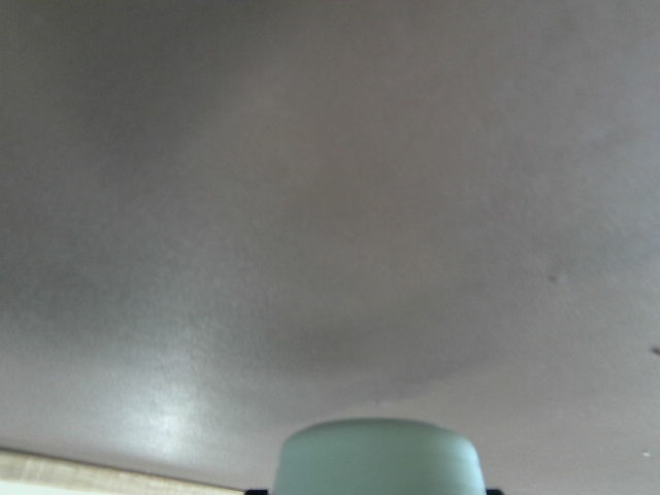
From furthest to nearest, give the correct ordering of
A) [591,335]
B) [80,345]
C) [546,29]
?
[80,345]
[591,335]
[546,29]

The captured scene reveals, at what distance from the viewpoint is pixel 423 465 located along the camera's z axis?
0.359ft

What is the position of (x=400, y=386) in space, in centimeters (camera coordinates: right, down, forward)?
(2.5, 5.0, 16.9)

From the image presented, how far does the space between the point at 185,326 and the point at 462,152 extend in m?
0.095

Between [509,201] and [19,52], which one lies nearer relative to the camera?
[19,52]

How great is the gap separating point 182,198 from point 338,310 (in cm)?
5.3

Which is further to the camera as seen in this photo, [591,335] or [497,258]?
[591,335]

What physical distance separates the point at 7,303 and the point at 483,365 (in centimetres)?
14.0

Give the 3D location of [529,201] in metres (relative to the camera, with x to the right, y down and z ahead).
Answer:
(0.036, -0.008, 0.087)

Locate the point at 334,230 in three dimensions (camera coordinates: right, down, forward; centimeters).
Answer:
(0.1, -0.3, 9.7)

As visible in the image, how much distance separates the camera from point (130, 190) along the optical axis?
90 millimetres

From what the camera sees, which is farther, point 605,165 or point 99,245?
point 99,245

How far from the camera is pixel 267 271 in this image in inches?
4.38

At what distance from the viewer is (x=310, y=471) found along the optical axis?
0.111m

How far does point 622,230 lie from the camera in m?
0.093

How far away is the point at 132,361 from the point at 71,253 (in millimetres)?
65

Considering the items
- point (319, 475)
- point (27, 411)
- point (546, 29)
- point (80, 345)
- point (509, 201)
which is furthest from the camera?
point (27, 411)

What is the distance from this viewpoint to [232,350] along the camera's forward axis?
0.491ft

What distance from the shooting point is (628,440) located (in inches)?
8.36

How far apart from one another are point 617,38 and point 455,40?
0.021 m

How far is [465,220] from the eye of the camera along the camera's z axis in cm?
9.3

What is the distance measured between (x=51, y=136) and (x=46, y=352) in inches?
4.19

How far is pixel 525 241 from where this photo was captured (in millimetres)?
97
